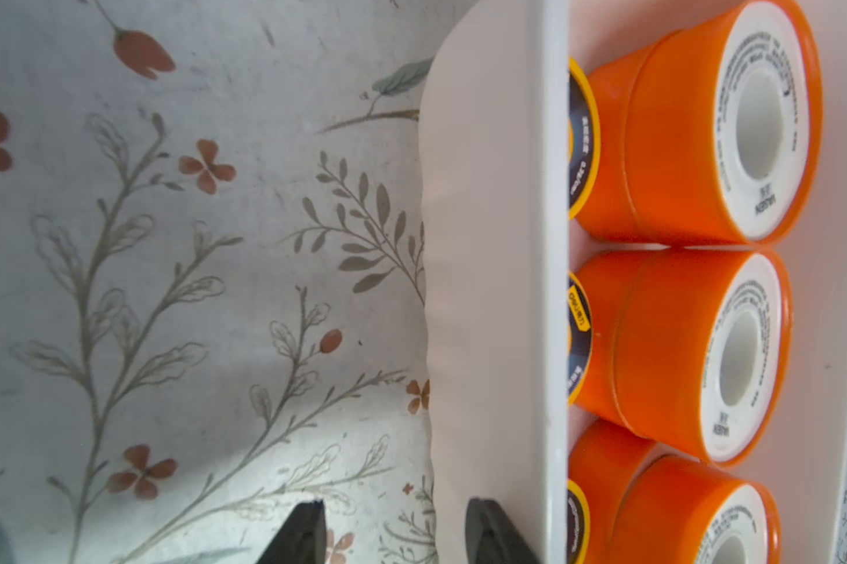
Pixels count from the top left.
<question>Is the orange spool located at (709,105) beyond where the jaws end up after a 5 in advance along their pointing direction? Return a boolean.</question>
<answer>false</answer>
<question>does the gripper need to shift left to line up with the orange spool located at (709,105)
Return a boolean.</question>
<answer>false</answer>
